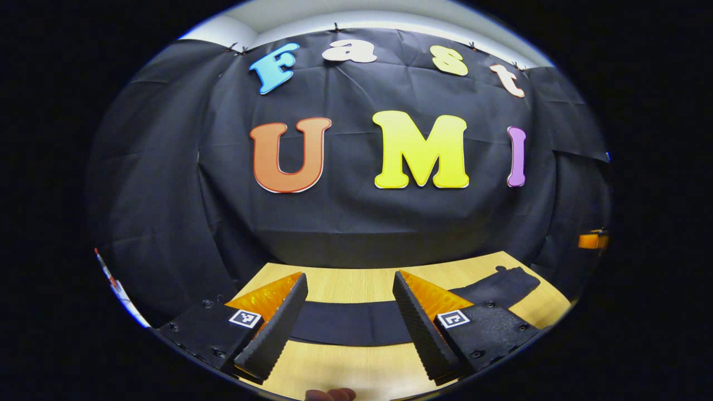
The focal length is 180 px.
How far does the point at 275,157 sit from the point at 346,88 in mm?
400

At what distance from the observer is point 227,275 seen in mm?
639

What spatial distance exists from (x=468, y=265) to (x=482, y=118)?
705 mm

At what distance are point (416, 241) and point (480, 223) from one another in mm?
302

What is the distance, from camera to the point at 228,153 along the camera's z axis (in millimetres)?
572

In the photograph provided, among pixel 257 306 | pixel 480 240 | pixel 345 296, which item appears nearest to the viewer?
pixel 257 306

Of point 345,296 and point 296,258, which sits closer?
point 345,296

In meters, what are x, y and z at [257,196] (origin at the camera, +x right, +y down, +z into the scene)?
(-0.372, -0.031, 0.611)

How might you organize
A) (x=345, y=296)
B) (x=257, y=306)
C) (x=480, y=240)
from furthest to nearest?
1. (x=480, y=240)
2. (x=345, y=296)
3. (x=257, y=306)

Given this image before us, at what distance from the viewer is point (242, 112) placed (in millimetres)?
556

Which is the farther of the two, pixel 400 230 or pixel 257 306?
pixel 400 230

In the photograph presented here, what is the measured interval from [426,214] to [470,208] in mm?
193

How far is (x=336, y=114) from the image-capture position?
56.1 centimetres

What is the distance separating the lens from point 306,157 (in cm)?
58.6

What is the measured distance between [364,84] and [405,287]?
2.339ft

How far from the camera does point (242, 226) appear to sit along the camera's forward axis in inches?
25.10

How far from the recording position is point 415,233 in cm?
61.6

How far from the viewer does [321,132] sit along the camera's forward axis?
0.57m

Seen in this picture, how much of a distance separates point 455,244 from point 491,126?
58.8cm

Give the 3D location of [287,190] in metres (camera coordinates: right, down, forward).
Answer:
(-0.240, -0.056, 0.604)

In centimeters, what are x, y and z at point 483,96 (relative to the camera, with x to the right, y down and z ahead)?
(57.1, -54.3, 48.8)

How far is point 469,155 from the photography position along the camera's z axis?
0.55 m
